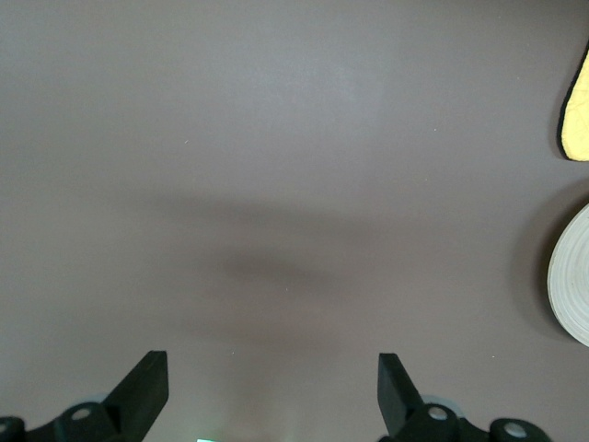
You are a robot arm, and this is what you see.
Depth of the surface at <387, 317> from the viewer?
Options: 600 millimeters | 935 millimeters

600 millimeters

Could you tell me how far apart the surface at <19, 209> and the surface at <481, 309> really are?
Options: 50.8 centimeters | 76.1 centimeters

76.1 centimeters

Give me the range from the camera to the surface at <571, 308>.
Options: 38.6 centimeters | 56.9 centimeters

56.9 centimeters

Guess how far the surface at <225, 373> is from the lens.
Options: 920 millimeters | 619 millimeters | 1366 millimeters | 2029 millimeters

619 millimeters

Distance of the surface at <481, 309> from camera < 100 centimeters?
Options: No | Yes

Yes

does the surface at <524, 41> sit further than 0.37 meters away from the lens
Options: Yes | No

Yes

